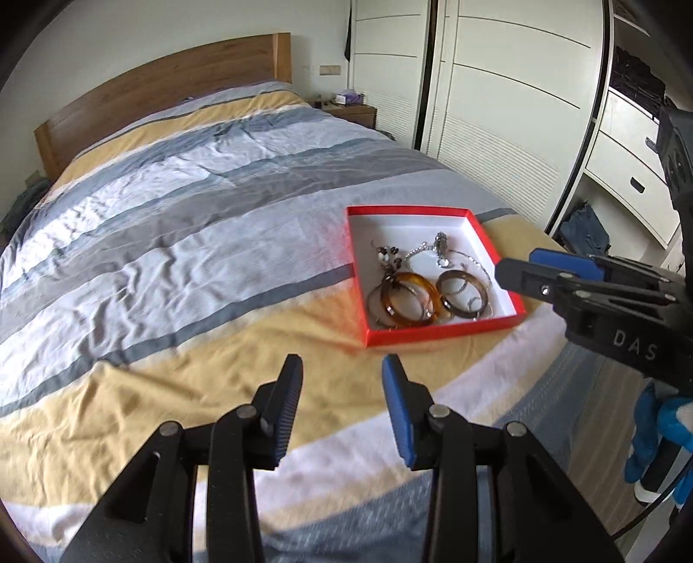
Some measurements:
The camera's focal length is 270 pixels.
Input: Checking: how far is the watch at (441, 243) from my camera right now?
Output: roughly 369 millimetres
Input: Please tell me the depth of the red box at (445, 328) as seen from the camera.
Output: roughly 266 millimetres
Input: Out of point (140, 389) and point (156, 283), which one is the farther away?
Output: point (156, 283)
